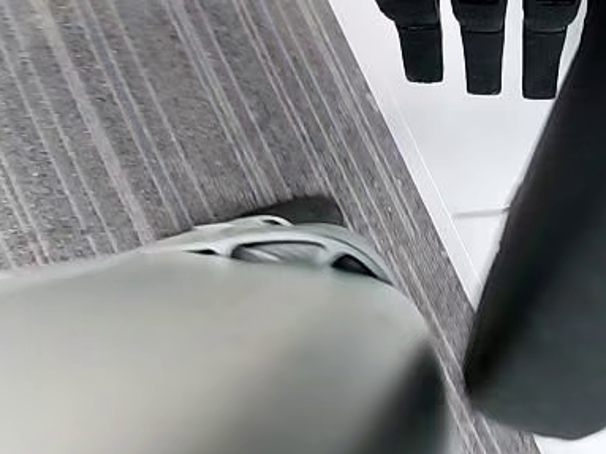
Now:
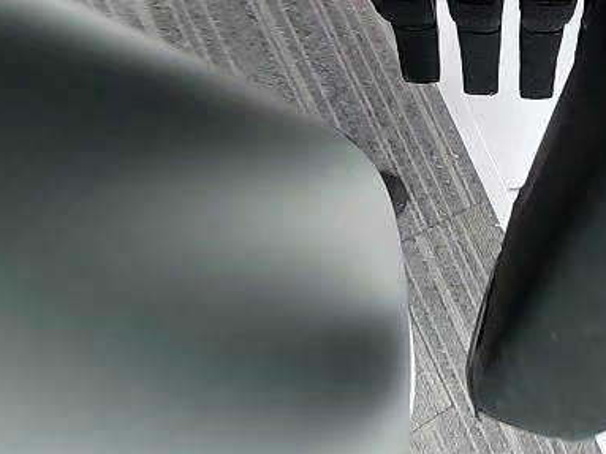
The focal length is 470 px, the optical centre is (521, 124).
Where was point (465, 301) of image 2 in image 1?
hidden
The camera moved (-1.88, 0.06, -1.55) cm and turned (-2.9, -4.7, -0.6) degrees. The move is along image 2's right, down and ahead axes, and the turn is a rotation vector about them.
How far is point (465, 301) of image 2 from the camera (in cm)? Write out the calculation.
In image 1: hidden, so can't triangulate
Depth by eye ~ 62.1 cm
